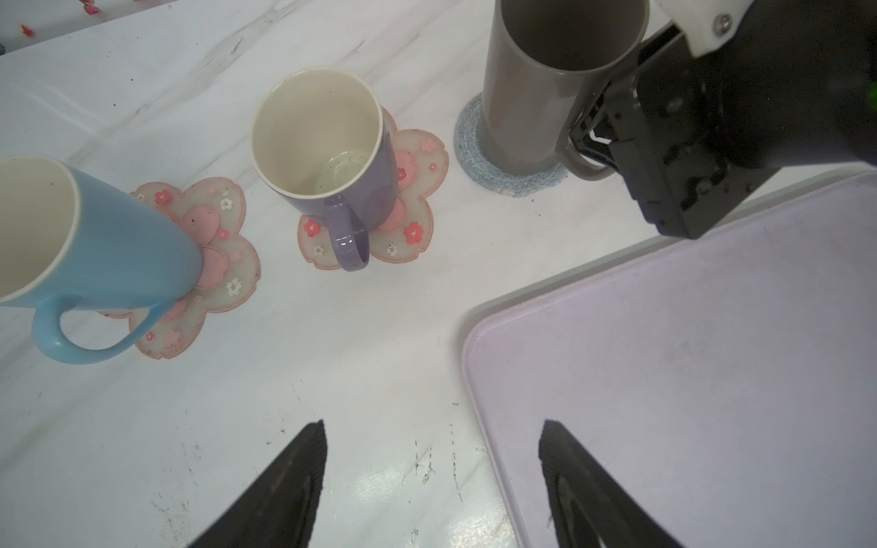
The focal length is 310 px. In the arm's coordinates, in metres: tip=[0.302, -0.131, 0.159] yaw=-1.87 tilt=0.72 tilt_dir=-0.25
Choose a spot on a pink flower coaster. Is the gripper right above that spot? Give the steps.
Pink flower coaster: pixel (400, 238)
Where the gripper would land: (444, 385)
Offset right in the image ≈ -0.036 m
Offset up in the image ≈ 0.114 m
Image right, in the arm's axes = (cos(yaw), sin(yaw)) = (cos(-1.87), sin(-1.87)) = (-0.295, -0.956)
Image up, in the arm's axes = (-sin(yaw), cos(yaw)) = (0.956, -0.295)
Move = offset right · image right + offset up · image up = -0.036 · (-0.295, -0.956) + 0.114 · (0.956, -0.295) = (0.120, 0.001) m
Goal = tip + move = (0.302, -0.131) + (0.120, 0.001) = (0.422, -0.130) m
Distance to move = √(0.120² + 0.001²) = 0.120 m
Lined up (within 0.02 m)? 0.120 ≥ 0.02, so no
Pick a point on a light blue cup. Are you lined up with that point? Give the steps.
Light blue cup: pixel (92, 252)
Where the gripper would land: (444, 385)
Offset right in the image ≈ -0.200 m
Offset up in the image ≈ 0.078 m
Image right, in the arm's axes = (cos(yaw), sin(yaw)) = (cos(-1.87), sin(-1.87)) = (-0.295, -0.956)
Image up, in the arm's axes = (-sin(yaw), cos(yaw)) = (0.956, -0.295)
Move = offset right · image right + offset up · image up = -0.200 · (-0.295, -0.956) + 0.078 · (0.956, -0.295) = (0.134, 0.168) m
Goal = tip + move = (0.302, -0.131) + (0.134, 0.168) = (0.436, 0.037) m
Distance to move = √(0.134² + 0.168²) = 0.215 m
Lined up (within 0.02 m)? 0.215 ≥ 0.02, so no
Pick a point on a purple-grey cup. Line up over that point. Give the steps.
Purple-grey cup: pixel (324, 156)
Where the gripper would land: (444, 385)
Offset right in the image ≈ -0.101 m
Offset up in the image ≈ 0.179 m
Image right, in the arm's axes = (cos(yaw), sin(yaw)) = (cos(-1.87), sin(-1.87)) = (-0.295, -0.956)
Image up, in the arm's axes = (-sin(yaw), cos(yaw)) = (0.956, -0.295)
Move = offset right · image right + offset up · image up = -0.101 · (-0.295, -0.956) + 0.179 · (0.956, -0.295) = (0.201, 0.044) m
Goal = tip + move = (0.302, -0.131) + (0.201, 0.044) = (0.503, -0.087) m
Distance to move = √(0.201² + 0.044²) = 0.206 m
Lined up to begin with (within 0.02 m)? 0.206 ≥ 0.02, so no
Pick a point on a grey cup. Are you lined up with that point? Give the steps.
Grey cup: pixel (531, 90)
Where the gripper would land: (444, 385)
Offset right in the image ≈ 0.055 m
Offset up in the image ≈ 0.161 m
Image right, in the arm's axes = (cos(yaw), sin(yaw)) = (cos(-1.87), sin(-1.87)) = (-0.295, -0.956)
Image up, in the arm's axes = (-sin(yaw), cos(yaw)) = (0.956, -0.295)
Move = offset right · image right + offset up · image up = 0.055 · (-0.295, -0.956) + 0.161 · (0.956, -0.295) = (0.138, -0.100) m
Goal = tip + move = (0.302, -0.131) + (0.138, -0.100) = (0.440, -0.231) m
Distance to move = √(0.138² + (-0.100)²) = 0.170 m
Lined up (within 0.02 m)? 0.170 ≥ 0.02, so no
